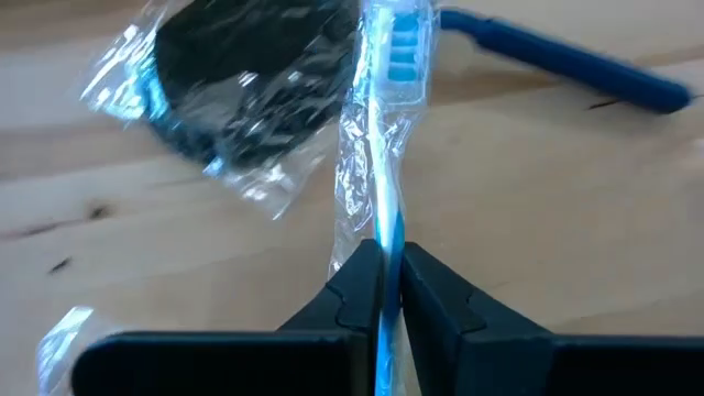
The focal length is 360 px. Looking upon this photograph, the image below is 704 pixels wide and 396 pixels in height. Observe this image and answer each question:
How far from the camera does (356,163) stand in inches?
4.78

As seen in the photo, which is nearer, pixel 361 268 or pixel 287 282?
pixel 361 268

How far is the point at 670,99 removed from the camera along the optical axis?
134mm

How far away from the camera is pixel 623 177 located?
0.444ft

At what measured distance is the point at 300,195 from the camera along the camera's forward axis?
12.5 cm

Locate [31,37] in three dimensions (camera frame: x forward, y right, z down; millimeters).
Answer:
(142, -130, -66)

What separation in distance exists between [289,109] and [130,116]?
0.064m

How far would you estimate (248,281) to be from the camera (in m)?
0.122

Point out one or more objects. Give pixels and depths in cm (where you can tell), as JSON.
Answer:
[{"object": "blue stick", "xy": [572, 68], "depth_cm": 13.5}, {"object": "clear-wrapped blue-and-white toothbrush", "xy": [387, 132]}]

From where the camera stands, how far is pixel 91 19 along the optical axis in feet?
0.476

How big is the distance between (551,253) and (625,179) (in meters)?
0.043

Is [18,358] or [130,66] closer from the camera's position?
[18,358]

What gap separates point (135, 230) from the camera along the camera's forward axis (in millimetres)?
125

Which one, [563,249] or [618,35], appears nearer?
[563,249]

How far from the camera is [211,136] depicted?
12.5cm

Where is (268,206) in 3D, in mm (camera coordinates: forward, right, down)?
(125, -30, 2)

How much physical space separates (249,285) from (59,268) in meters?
0.066

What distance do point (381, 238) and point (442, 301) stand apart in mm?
40
